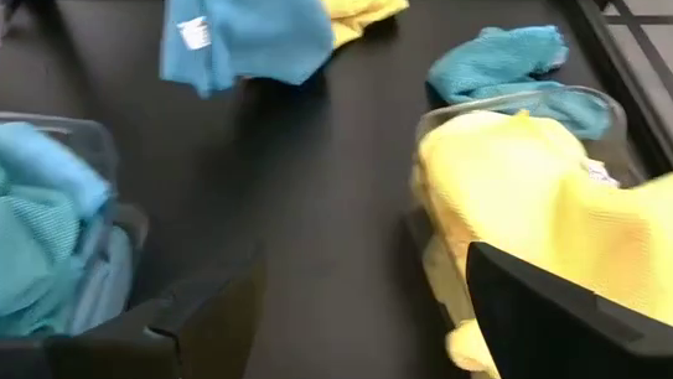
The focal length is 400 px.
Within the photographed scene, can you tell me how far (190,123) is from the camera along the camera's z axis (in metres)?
0.42

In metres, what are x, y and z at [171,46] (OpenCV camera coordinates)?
(-0.142, -0.123, 0.344)

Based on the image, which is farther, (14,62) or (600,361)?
(14,62)

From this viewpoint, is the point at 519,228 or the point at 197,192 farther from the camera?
the point at 197,192

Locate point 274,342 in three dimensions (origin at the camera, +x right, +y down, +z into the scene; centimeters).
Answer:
(-4.9, 12.0, 31.5)

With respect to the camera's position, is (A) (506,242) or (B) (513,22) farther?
(B) (513,22)

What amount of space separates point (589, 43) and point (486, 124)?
0.32m

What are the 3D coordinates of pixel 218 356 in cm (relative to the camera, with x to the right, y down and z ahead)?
(-2.1, 3.0, 7.2)

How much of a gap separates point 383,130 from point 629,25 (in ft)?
6.75

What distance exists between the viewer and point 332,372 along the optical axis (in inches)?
12.04

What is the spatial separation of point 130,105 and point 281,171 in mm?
185

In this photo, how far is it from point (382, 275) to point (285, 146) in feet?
0.53

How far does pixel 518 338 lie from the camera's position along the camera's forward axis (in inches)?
3.30

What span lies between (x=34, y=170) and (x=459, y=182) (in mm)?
282

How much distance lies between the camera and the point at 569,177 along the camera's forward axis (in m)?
0.24

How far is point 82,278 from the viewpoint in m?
0.27

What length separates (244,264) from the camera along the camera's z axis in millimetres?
87

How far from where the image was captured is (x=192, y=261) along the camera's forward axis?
345mm

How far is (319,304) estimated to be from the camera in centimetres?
33.1

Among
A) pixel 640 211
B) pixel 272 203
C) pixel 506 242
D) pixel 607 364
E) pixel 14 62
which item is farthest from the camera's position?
pixel 14 62

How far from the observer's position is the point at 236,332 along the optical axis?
8.0 centimetres

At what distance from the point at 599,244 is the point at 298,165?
10.29 inches

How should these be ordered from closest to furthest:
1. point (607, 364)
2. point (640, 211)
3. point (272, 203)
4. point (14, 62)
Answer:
point (607, 364)
point (640, 211)
point (272, 203)
point (14, 62)
